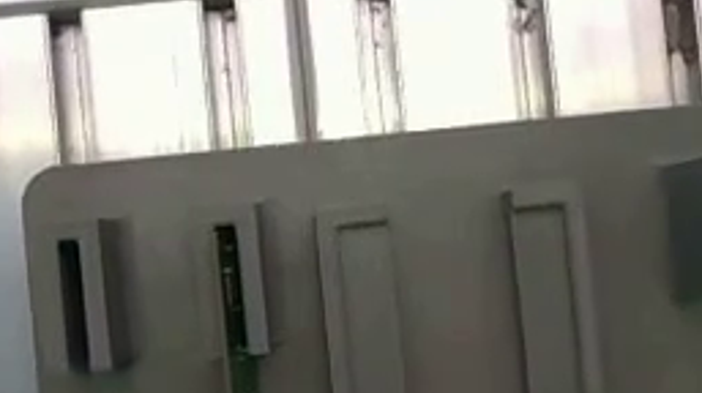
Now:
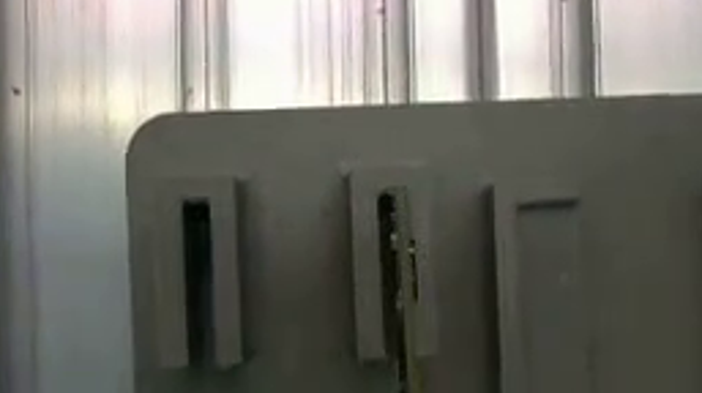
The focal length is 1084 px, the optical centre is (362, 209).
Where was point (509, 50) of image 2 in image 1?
[328, 93]
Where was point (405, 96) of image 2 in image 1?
[245, 139]
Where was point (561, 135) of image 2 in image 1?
[369, 166]
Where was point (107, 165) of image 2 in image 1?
[6, 213]
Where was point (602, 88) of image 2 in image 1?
[407, 121]
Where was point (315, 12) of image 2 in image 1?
[165, 77]
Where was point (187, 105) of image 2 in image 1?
[66, 159]
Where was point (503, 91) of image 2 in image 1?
[324, 130]
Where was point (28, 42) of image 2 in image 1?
out of view
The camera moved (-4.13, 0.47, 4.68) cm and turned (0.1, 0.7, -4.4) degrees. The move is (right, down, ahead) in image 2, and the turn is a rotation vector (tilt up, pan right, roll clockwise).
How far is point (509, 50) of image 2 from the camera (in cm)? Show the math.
Same point in image 1: (328, 93)
Lens distortion: small
Corrected for the turn = (328, 93) rotated by (-0.1, -0.7, 4.4) degrees = (324, 92)
Shift in x = 324 - 509 = -185 px
Pixels from centre = 324 - 362 = -38 px
Depth = (focal length * move right - pixels from centre * move ahead) / shift = (1084 * (-4.13) - (-38) * 4.68) / (-185) = (-4476.92 - (-177.84)) / (-185) = -4299.08 / (-185) = 23.2 cm
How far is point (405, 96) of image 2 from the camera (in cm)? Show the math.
Same point in image 1: (245, 139)
Lens distortion: small
Corrected for the turn = (245, 139) rotated by (-0.1, -0.7, 4.4) degrees = (237, 132)
Shift in x = 237 - 405 = -168 px
Pixels from centre = 237 - 362 = -125 px
Depth = (focal length * move right - pixels from centre * move ahead) / shift = (1084 * (-4.13) - (-125) * 4.68) / (-168) = (-4476.92 - (-585)) / (-168) = -3891.92 / (-168) = 23.2 cm
